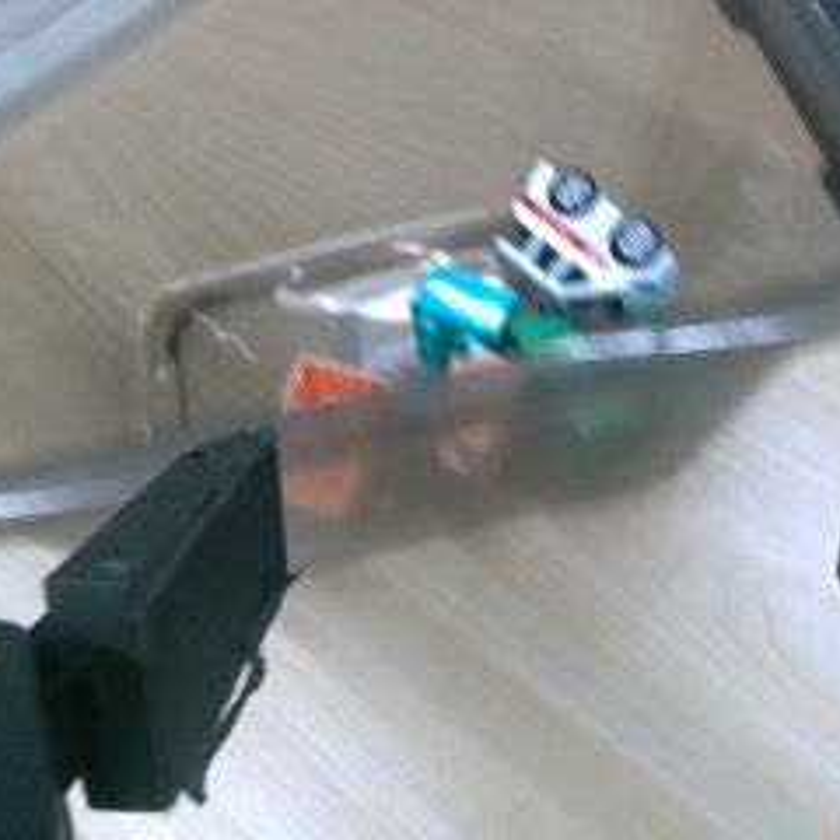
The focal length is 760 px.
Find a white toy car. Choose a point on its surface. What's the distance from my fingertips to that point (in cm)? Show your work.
Where the fingertips would meet: pixel (555, 464), depth ≈ 11.2 cm
White toy car: pixel (582, 253), depth ≈ 25.4 cm
Ahead = object depth − fingertip depth = 25.4 − 11.2 = 14.2 cm
Right of the fingertips ≈ 2.0 cm
Down from the fingertips ≈ -6.2 cm
Distance = √(ahead² + right² + down²) = √(14.2² + 2.0² + (-6.2)²) = 15.6 cm
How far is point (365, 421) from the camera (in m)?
0.130
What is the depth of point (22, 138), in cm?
33.8
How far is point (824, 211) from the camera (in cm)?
18.8
